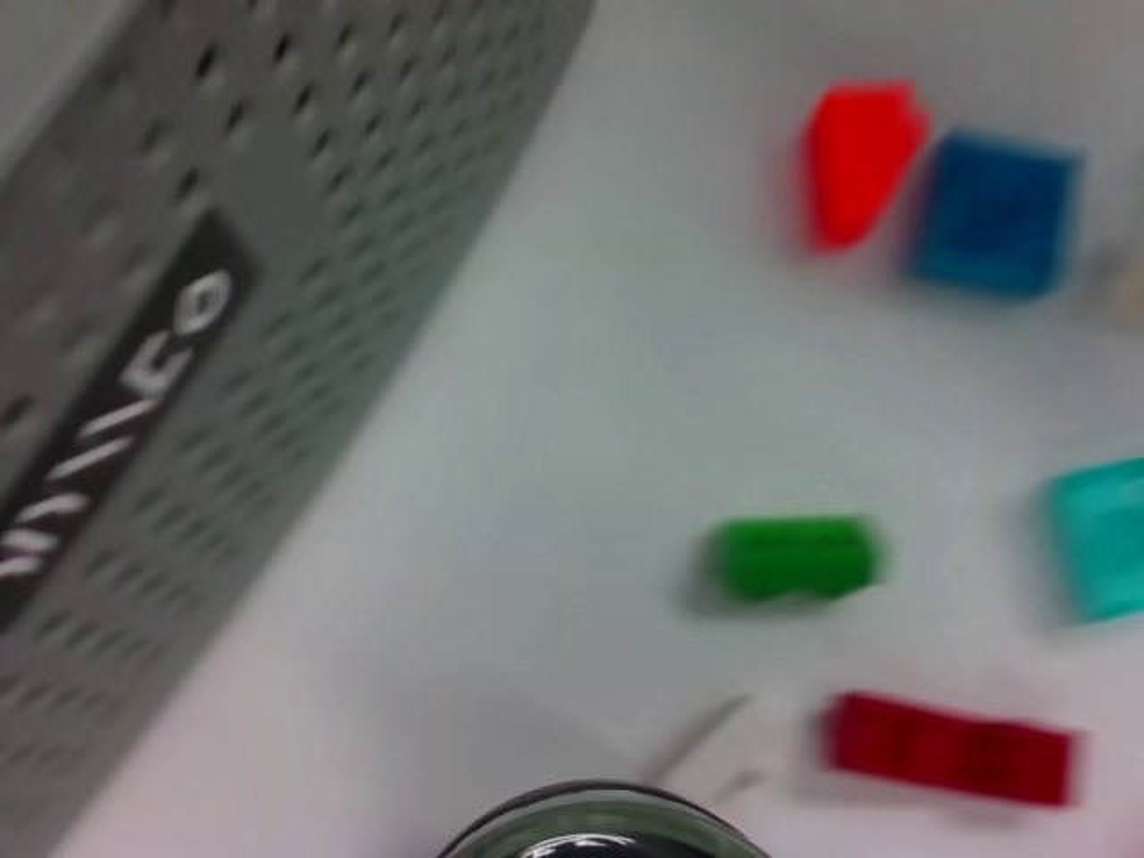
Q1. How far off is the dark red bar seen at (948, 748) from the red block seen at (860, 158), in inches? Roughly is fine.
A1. 5 inches

